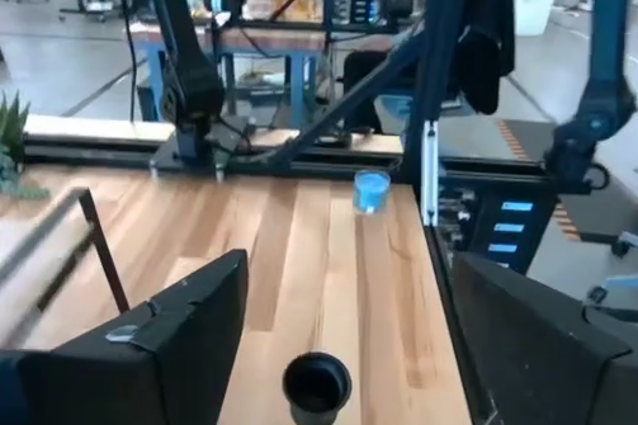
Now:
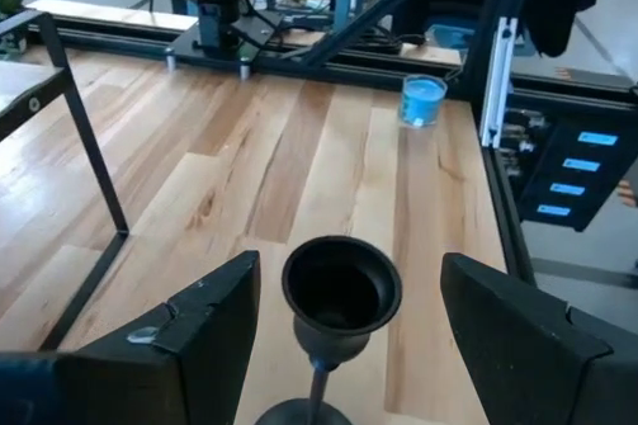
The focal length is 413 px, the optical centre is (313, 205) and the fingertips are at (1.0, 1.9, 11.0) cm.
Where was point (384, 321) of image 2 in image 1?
[343, 404]
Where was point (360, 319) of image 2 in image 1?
[331, 403]
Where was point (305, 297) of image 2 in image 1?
[294, 392]
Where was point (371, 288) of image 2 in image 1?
[336, 385]
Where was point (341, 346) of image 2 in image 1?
[319, 423]
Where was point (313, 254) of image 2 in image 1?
[299, 366]
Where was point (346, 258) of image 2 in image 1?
[320, 367]
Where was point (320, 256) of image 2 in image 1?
[303, 367]
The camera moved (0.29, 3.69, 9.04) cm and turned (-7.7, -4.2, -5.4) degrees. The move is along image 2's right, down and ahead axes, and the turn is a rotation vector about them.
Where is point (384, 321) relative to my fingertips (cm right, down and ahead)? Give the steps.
Match in image 1: (343, 404)
Lens distortion: small
Without the rotation = (343, 404) rotated by (7.7, 4.2, 5.4) degrees = (356, 344)
Shift in x = 356 − 384 = -28 px
Pixels from centre = 356 − 313 = 43 px
Depth = (focal length × move right − pixels from centre × move ahead) ÷ shift = (413 × 0.29 − 43 × 9.04) ÷ (-28) = (119.77 − 388.72) ÷ (-28) = -268.95 ÷ (-28) = 9.6 cm
Right of the camera = (x − centre x) × depth ÷ focal length = (384 − 313) × 9.6 ÷ 413 = 1.7 cm
Down from the camera = (y − centre y) × depth ÷ focal length = (321 − 205) × 9.6 ÷ 413 = 2.7 cm
Offset = (right, down, depth) − fingertips = (1.7, 2.7, 9.6) − (1.0, 1.9, 11.0) = (0.7, 0.8, -1.4) cm
If I closed now, would that point be between the fingertips? yes
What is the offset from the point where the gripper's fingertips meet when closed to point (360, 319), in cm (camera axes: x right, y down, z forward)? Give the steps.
Match in image 1: (331, 403)
Lens distortion: small, but the shift is too small to rely on once the turn is undone
Depth ≈ 11.8 cm
Right of the camera = (x − centre x) × depth ÷ focal length = (360 − 313) × 11.8 ÷ 413 = 1.3 cm
Down from the camera = (y − centre y) × depth ÷ focal length = (319 − 205) × 11.8 ÷ 413 = 3.3 cm
Offset = (right, down, depth) − fingertips = (1.3, 3.3, 11.8) − (1.0, 1.9, 11.0) = (0.3, 1.4, 0.8) cm
If I closed now, would that point be between the fingertips? maybe
